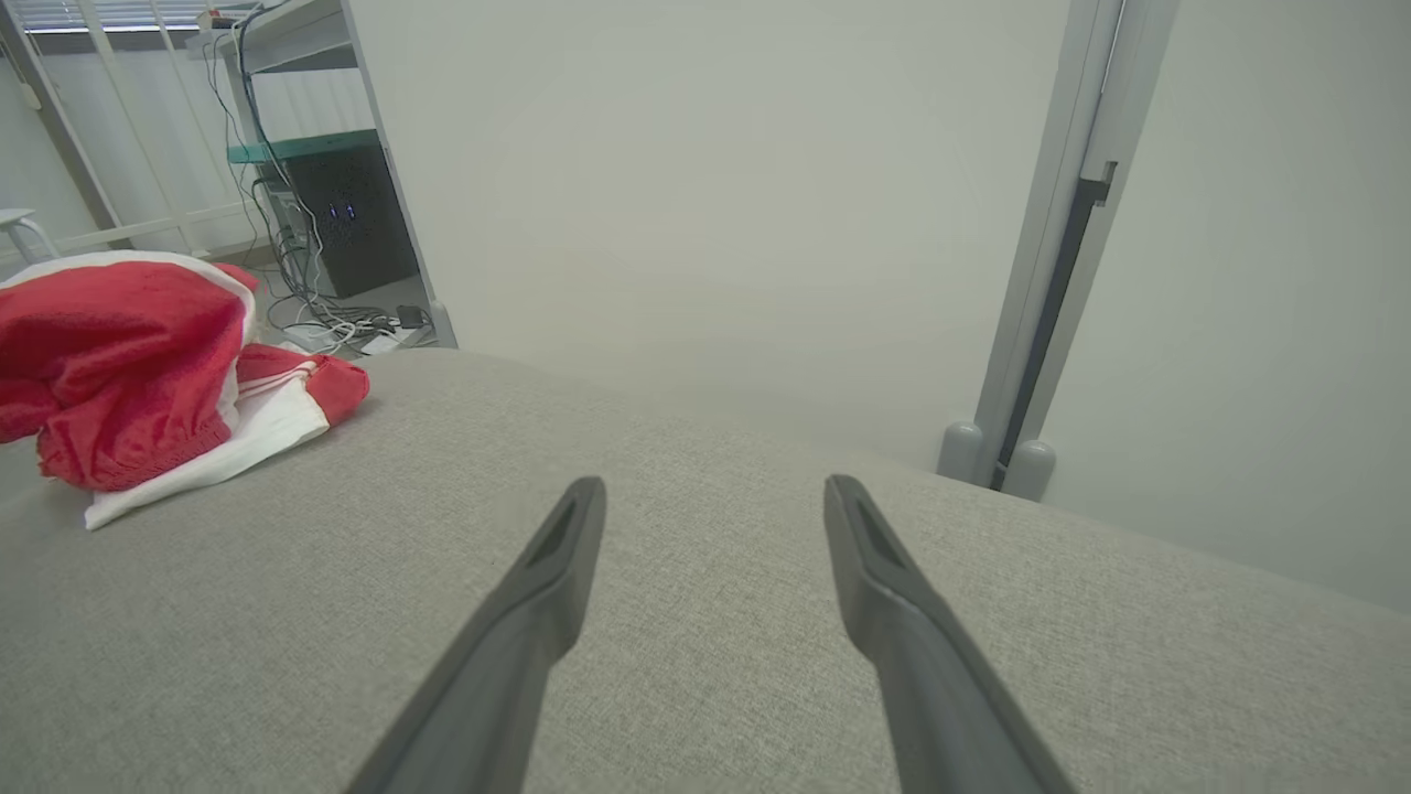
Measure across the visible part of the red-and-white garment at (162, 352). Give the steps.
True span ≈ 15.0 cm
Edges: (124, 252), (211, 483)
Span in pixels = √((211 - 124)² + (483 - 252)²) = 247 px
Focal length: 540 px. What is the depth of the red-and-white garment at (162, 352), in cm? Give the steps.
Depth = focal length · true span / span in pixels = 540 · 15.0 / 247 = 32.8 cm
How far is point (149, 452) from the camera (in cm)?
31.4
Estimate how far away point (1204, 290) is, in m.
0.42
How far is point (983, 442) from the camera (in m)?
0.60
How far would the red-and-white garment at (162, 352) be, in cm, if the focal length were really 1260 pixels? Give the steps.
Depth = focal length · true span / span in pixels = 1260 · 15.0 / 247 = 76.5 cm
